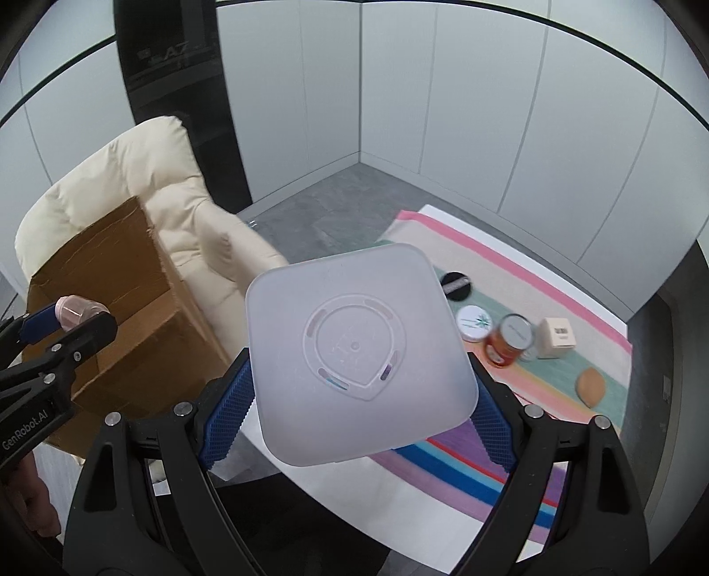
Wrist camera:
Input: how far away is the frosted white square container at pixel (359, 350) from the box at pixel (144, 325)
Report lengths in centimeters. Answer in a sentence.
Output: The box at pixel (144, 325) and the frosted white square container at pixel (359, 350) sit about 51.8 cm from each other.
Input: how far away is the cream cube at pixel (556, 337) from the striped cloth at pixel (532, 288)
Report lengths in centimeters. Answer in a sentence.
Output: The striped cloth at pixel (532, 288) and the cream cube at pixel (556, 337) sit about 13.4 cm from each other.
Input: how far away is the orange jar at pixel (510, 339) from the white round tin at pixel (475, 324)
Report lengths in centimeters. Answer in a sentence.
Output: The white round tin at pixel (475, 324) and the orange jar at pixel (510, 339) sit about 6.9 cm from each other.
Input: how far away is the black round lid at pixel (457, 284) from the surface at (507, 193)
Report lengths in centimeters. Answer in a sentence.
Output: The surface at (507, 193) and the black round lid at pixel (457, 284) sit about 93.6 cm from each other.
Input: how far away is the surface at (448, 148) from the surface at (327, 209)
Report lengths in centimeters. Answer in a sentence.
Output: The surface at (327, 209) and the surface at (448, 148) sit about 66.6 cm from each other.
Input: how far away is the surface at (227, 222) from the surface at (254, 250)
Report lengths in centimeters. Answer in a sentence.
Output: The surface at (254, 250) and the surface at (227, 222) sit about 9.7 cm from each other.
Input: What's the spatial distance between the surface at (517, 318) and the surface at (282, 405) in centimeters? Answer in a sentence.
Output: distance from the surface at (517, 318) to the surface at (282, 405) is roughly 33.7 cm
Input: What's the distance to the white round tin at pixel (475, 324) from the camera position in centimeters? Answer in a sentence.
Output: The image puts the white round tin at pixel (475, 324) at a depth of 36.5 cm.
